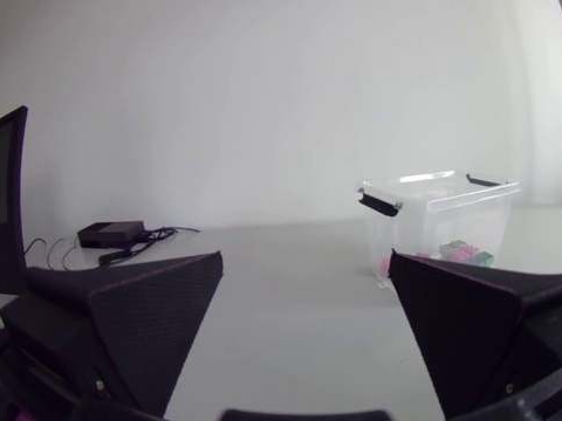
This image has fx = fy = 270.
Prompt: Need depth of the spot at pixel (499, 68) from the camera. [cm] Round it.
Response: 62 cm

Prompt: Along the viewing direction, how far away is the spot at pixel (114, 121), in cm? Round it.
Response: 79 cm

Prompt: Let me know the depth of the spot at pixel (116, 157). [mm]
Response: 827 mm

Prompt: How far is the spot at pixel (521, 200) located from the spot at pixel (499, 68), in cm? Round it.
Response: 54 cm

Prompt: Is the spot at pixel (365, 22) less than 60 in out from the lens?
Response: yep

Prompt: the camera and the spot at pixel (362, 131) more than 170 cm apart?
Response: nope

